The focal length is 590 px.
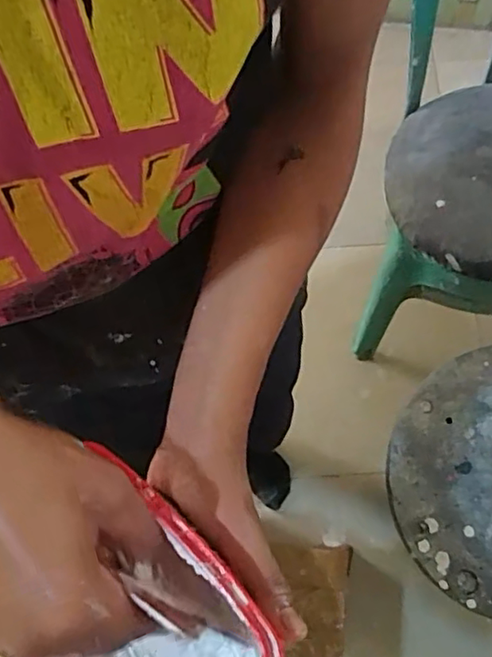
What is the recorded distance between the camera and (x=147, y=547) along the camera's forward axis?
0.279 m

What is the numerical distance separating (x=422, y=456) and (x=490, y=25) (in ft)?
4.571

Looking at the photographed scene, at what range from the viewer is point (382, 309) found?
1183 mm

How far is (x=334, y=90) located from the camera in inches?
14.17

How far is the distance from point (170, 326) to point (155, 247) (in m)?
0.084

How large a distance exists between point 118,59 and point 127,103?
0.019 meters

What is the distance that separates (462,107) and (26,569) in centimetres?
100.0

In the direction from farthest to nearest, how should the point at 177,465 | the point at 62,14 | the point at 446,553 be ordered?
the point at 446,553, the point at 177,465, the point at 62,14

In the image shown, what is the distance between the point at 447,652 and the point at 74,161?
4.388 feet

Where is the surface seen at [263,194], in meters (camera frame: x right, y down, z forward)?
(0.013, -0.085, 0.390)

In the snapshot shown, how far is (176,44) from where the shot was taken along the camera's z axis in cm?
24.1

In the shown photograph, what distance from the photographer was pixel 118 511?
0.261 meters

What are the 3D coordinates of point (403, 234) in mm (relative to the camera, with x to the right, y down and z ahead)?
(270, -159, 999)

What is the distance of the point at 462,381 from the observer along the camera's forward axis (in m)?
1.040

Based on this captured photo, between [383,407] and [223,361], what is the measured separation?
3.690ft

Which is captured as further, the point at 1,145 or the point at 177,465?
the point at 177,465

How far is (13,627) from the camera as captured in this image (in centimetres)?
22.1

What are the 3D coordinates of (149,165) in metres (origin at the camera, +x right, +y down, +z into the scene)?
(-0.042, -0.073, 0.285)

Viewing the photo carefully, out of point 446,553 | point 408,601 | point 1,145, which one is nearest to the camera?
point 1,145

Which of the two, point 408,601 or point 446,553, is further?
point 408,601

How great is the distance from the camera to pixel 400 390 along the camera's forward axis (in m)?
1.432

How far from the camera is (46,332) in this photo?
17.83 inches

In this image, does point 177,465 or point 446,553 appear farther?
point 446,553
